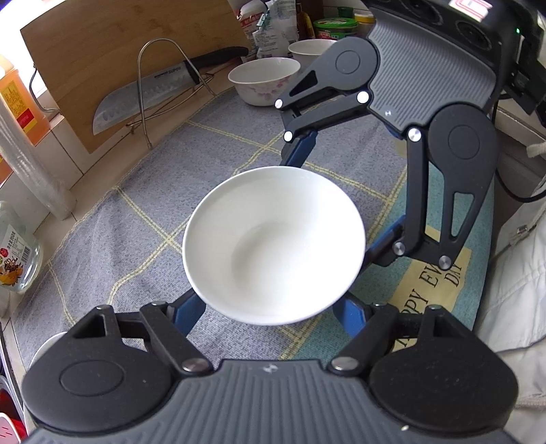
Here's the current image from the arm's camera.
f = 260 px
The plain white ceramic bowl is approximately 4.2 inches in width.
